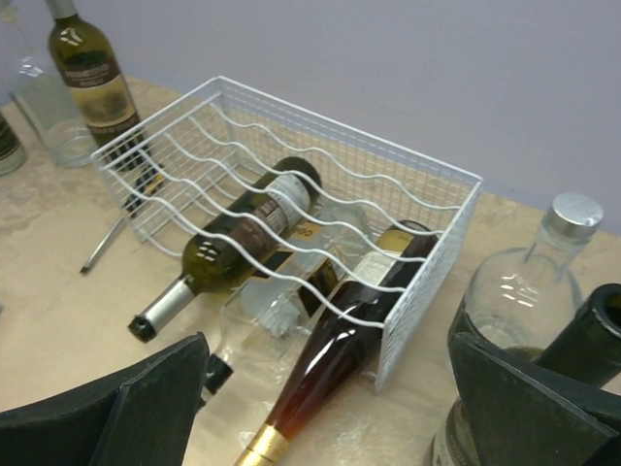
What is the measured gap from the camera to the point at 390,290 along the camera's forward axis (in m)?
0.377

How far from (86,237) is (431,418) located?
0.497m

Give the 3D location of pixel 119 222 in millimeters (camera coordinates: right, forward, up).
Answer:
(-264, 600, 14)

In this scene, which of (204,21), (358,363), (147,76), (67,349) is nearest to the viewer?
(358,363)

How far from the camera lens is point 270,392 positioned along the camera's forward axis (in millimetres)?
439

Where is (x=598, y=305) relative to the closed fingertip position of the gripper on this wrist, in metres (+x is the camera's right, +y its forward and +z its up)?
(0.109, 0.015, 0.009)

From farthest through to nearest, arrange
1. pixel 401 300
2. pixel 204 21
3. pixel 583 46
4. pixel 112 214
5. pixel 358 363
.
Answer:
pixel 204 21 → pixel 112 214 → pixel 583 46 → pixel 358 363 → pixel 401 300

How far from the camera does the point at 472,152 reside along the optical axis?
0.598 meters

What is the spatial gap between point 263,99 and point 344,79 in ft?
0.489

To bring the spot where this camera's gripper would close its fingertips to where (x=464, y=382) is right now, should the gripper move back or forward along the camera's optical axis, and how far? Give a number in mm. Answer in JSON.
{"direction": "back", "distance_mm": 18}

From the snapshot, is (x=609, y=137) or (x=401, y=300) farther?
(x=609, y=137)

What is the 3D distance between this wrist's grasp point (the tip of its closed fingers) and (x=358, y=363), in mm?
273

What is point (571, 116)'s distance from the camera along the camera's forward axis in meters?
0.494

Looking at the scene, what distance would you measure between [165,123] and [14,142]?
22.7 cm

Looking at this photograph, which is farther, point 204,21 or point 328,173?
point 204,21

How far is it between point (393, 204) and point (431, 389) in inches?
9.47

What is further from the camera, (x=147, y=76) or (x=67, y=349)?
(x=147, y=76)

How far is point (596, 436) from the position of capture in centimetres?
6.3

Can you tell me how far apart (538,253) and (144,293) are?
1.443 feet

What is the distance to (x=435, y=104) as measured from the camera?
1.896ft

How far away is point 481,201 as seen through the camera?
61.1 centimetres

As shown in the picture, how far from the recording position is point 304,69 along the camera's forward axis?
0.654 metres

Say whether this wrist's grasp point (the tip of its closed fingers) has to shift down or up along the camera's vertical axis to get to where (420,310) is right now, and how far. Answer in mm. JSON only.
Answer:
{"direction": "down", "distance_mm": 43}

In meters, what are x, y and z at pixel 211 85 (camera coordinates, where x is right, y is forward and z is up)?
(-0.131, 0.569, 0.195)

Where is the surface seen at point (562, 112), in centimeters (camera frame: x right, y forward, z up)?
(30.8, 49.5, 14.8)

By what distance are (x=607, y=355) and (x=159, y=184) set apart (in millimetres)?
616

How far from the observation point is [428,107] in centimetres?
58.7
